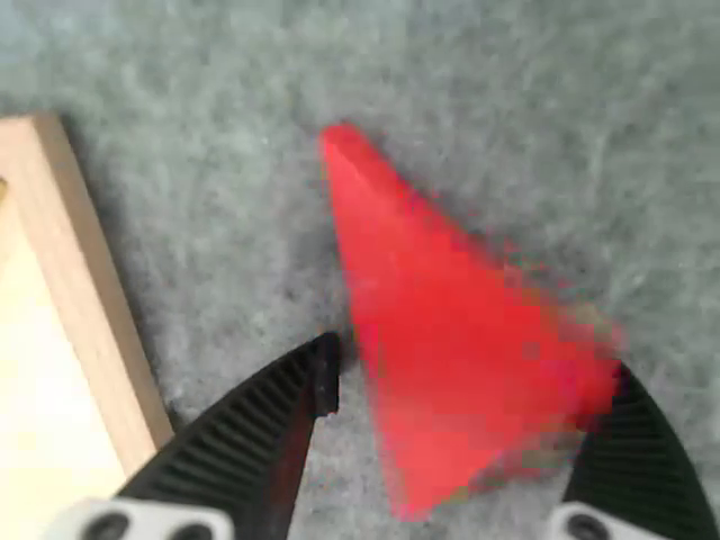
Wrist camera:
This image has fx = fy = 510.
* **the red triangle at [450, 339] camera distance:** 0.105 metres
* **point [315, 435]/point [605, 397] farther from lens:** point [315, 435]
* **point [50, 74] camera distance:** 0.099 metres
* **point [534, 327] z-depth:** 0.102 metres
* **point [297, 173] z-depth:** 0.104 metres
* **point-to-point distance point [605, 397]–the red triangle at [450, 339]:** 0.033 metres
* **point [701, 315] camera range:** 0.110 metres
